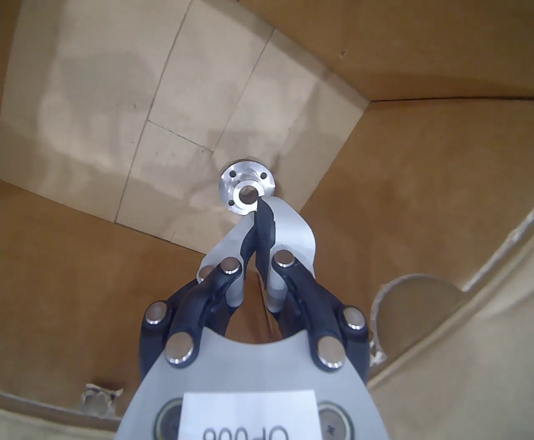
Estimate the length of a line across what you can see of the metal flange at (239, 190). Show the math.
True span ≈ 5.2 cm
Edge pixels: (226, 203), (265, 167)
Span in the image = √((265 − 226)² + (203 − 167)²) = 53 px
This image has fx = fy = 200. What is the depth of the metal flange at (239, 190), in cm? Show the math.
Distance = focal length × true span ÷ span in the image = 200 × 5.2 ÷ 53 = 19.6 cm
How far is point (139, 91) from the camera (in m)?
0.158
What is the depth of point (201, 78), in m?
0.160
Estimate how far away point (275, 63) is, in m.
0.160
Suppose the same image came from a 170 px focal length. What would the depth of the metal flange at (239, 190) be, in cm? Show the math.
Distance = focal length × true span ÷ span in the image = 170 × 5.2 ÷ 53 = 16.7 cm
